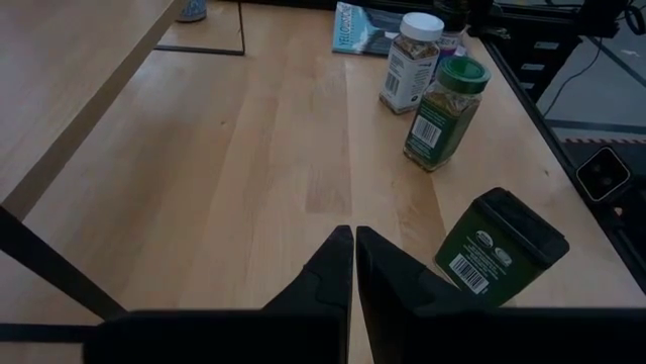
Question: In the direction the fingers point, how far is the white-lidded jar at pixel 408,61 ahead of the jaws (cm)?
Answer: about 29cm

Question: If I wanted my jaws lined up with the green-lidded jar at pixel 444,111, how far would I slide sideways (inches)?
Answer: right 4in

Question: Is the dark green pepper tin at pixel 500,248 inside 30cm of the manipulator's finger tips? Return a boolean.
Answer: true

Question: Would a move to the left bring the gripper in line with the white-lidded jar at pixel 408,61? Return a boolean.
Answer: false

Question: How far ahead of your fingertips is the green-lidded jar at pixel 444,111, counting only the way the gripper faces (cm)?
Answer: about 21cm

